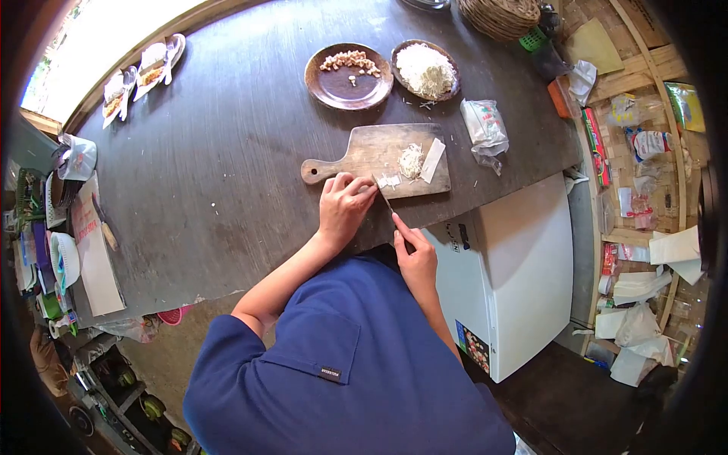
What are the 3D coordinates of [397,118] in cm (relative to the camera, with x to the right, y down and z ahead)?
(8.1, -22.9, 49.3)

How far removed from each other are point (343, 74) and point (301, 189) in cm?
28.1

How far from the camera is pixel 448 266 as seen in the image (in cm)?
97.5

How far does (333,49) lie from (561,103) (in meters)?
0.86

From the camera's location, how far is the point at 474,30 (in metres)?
0.52

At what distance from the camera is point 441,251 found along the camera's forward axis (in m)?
0.97

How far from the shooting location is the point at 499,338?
66.3 centimetres

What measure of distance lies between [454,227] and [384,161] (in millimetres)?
466

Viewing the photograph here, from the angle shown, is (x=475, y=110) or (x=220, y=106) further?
(x=475, y=110)

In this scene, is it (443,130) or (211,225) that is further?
(443,130)

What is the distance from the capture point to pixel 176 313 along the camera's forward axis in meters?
1.12

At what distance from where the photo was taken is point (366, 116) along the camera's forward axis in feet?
1.60

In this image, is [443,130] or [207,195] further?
[443,130]

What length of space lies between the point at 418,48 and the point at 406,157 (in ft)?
1.01

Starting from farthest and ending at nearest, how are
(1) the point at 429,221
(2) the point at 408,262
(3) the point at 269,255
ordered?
(1) the point at 429,221
(3) the point at 269,255
(2) the point at 408,262

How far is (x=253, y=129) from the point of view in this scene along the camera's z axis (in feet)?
1.46

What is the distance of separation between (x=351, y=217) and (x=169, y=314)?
1640mm

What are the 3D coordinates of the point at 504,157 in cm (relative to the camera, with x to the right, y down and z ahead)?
(40.0, -17.2, 54.6)

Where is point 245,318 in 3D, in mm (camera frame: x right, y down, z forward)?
(-215, 183, 365)

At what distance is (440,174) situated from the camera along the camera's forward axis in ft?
1.64

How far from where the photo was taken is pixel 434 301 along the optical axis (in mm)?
417

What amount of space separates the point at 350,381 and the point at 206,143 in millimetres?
537

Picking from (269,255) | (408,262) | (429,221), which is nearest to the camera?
(408,262)
